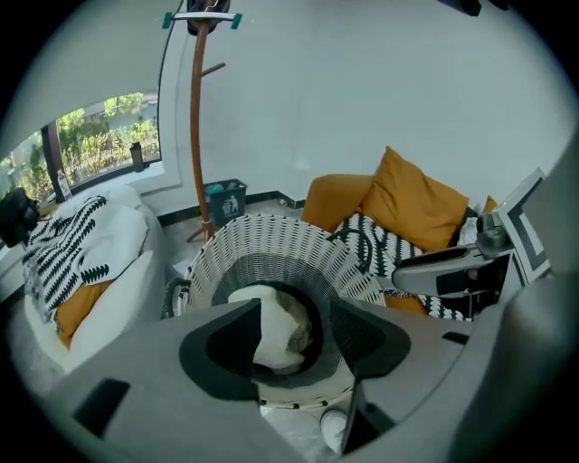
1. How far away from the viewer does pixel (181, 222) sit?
Looking through the camera, pixel (181, 222) is about 81.5 cm away.
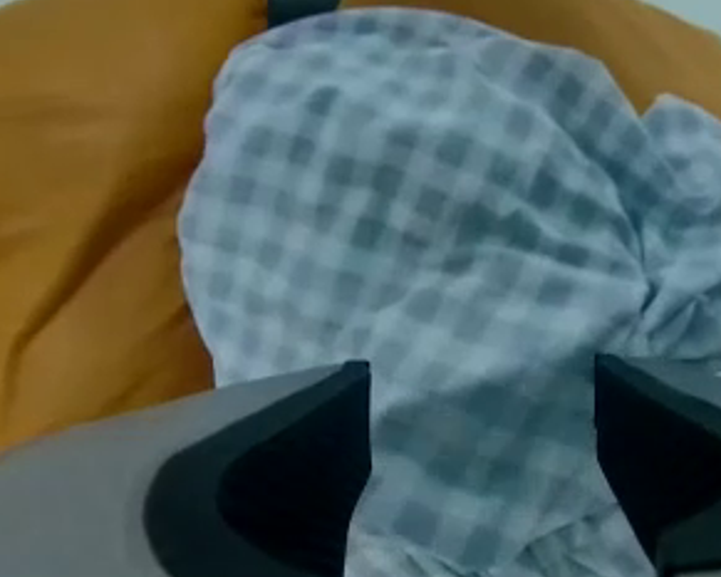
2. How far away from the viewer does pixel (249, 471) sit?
Looking through the camera, pixel (249, 471) is about 6.1 cm away.
